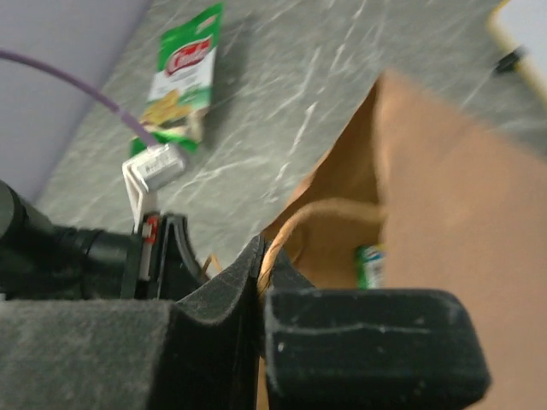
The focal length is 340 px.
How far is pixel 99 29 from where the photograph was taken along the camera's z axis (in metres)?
0.738

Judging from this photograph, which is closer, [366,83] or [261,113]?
[366,83]

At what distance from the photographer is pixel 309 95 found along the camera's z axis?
563 mm

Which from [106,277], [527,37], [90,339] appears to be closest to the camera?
[90,339]

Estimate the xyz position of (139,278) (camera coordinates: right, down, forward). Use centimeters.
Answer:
(-11.0, 5.9, 26.3)

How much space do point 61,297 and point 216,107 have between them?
44.0cm

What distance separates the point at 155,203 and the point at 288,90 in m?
0.378

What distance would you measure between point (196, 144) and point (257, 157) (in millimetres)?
108

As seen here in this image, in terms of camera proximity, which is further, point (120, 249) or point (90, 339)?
point (120, 249)

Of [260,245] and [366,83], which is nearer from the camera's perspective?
[260,245]

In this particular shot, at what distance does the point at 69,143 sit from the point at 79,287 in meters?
0.632

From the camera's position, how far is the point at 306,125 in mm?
548

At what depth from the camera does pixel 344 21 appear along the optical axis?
1.907ft

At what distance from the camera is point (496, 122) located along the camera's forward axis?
45.2cm

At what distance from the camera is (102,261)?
0.264m

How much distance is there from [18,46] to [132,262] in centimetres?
63.0

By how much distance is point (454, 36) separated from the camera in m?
0.506

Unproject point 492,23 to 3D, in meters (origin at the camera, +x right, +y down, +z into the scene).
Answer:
(0.296, -0.249, 0.462)

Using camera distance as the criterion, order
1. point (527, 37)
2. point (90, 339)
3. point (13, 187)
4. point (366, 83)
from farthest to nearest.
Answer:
point (13, 187) → point (366, 83) → point (527, 37) → point (90, 339)

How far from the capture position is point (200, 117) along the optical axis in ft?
1.868

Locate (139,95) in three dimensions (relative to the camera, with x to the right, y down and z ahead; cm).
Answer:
(-29.5, -22.6, 70.4)

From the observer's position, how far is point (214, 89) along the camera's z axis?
0.637 metres

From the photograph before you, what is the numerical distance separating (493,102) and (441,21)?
16.2 centimetres
